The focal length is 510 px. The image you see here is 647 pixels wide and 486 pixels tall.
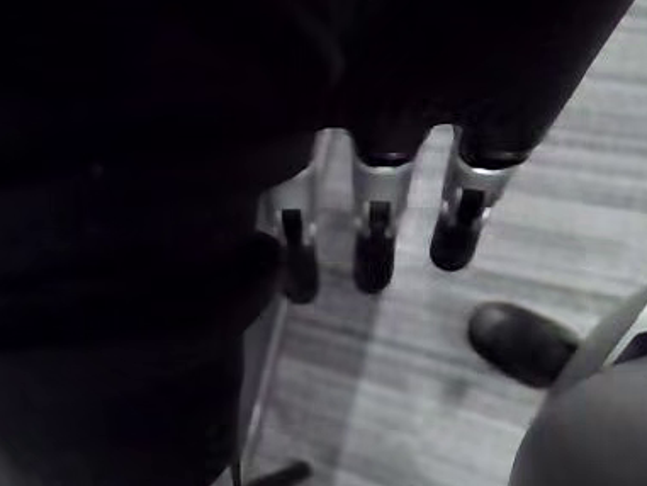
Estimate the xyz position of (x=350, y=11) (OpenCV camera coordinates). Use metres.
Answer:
(0.003, -0.027, 0.063)

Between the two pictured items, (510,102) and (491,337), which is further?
(491,337)

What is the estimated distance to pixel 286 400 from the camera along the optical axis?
0.61m

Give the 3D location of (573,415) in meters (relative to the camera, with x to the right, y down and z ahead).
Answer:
(0.040, 0.028, 0.077)

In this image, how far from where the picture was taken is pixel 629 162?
20.14 inches

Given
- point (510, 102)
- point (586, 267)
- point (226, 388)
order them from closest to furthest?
point (226, 388) < point (510, 102) < point (586, 267)

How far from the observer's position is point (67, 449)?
0.202 feet

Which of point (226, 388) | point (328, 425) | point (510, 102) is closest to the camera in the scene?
point (226, 388)

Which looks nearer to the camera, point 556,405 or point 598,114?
point 556,405

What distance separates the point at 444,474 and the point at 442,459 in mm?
17

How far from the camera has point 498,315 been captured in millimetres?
528

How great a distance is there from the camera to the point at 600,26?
8.9 cm

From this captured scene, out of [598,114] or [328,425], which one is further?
[328,425]

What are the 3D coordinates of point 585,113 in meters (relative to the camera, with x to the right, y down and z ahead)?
(0.271, -0.134, 0.530)

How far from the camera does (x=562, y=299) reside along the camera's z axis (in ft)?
1.72

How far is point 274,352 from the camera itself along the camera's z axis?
2.045 ft

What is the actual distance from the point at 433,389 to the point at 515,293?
5.55 inches

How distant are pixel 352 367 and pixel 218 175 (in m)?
0.56

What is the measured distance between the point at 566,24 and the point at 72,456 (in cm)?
9.5

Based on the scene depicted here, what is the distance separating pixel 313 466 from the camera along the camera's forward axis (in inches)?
23.40

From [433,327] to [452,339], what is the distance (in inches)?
0.97

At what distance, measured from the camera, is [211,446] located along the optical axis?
74mm

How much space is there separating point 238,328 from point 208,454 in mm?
22
